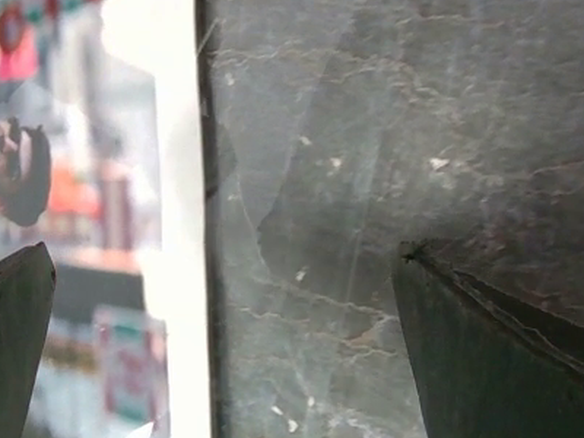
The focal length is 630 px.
Query: Depth of the spot at pixel <165, 405> from the viewer?
A. 20 cm B. 10 cm
Result: A
Query: need distance the spot at pixel <124, 377> to the spot at pixel <83, 174>
A. 20 cm B. 10 cm C. 7 cm D. 14 cm
Result: C
Query: Estimate the depth separation of the spot at pixel <191, 10> relative to the spot at pixel <583, 221>.
A. 4 cm B. 8 cm C. 1 cm D. 2 cm
Result: A
Query: Can you measure the spot at pixel <432, 421> to the spot at pixel <165, 405>?
A. 3 cm B. 4 cm C. 10 cm D. 7 cm
Result: C
